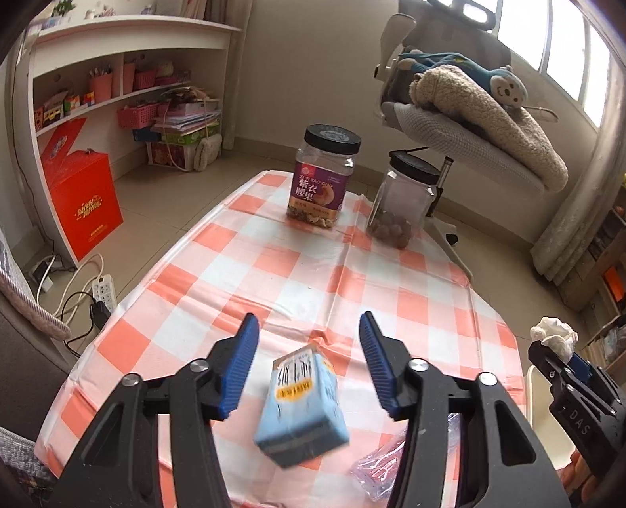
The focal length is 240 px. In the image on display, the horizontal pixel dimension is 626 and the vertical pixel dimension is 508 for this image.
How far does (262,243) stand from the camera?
1.256 ft

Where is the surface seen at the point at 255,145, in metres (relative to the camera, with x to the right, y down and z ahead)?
(-0.319, -0.614, 1.254)

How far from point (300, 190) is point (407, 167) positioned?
0.602 feet

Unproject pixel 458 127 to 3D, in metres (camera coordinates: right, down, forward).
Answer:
(0.304, -0.265, 0.393)

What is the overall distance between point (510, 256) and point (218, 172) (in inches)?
66.17

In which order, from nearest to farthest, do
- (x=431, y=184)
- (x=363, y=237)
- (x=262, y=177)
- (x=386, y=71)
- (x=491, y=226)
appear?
(x=431, y=184), (x=363, y=237), (x=262, y=177), (x=386, y=71), (x=491, y=226)

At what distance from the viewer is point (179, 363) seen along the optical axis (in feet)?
0.72

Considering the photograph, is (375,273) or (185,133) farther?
(185,133)

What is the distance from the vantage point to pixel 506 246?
3.816 feet

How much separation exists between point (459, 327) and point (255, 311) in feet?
1.02

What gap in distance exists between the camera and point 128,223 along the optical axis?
723 millimetres

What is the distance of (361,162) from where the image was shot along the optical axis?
1214mm

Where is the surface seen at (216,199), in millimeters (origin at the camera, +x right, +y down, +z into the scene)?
(-394, -223, 926)

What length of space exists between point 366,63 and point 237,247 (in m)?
1.08

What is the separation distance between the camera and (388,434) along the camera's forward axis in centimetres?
20.2

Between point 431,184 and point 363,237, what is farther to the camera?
point 363,237

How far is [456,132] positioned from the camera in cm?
38.5

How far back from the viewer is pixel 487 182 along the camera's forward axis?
3.457ft

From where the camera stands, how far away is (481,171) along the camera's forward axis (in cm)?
42.7

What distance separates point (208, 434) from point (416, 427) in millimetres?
56

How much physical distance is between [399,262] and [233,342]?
374 millimetres

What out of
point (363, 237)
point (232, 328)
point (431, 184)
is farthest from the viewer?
point (363, 237)

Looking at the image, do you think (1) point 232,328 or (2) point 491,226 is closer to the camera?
(1) point 232,328
